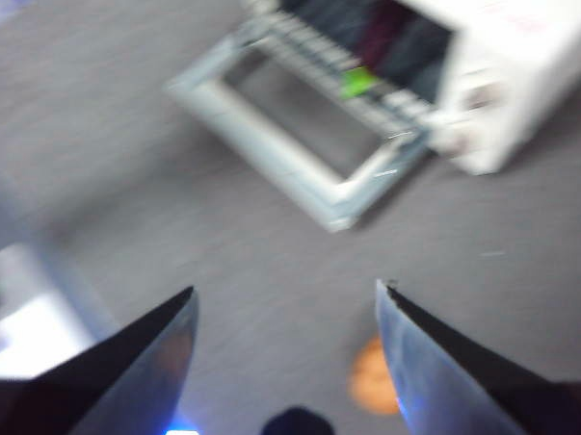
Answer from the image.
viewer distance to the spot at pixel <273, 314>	19 inches
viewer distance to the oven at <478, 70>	14 inches
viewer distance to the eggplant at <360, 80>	20 inches
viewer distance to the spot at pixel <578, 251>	18 inches
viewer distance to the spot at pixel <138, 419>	4 inches
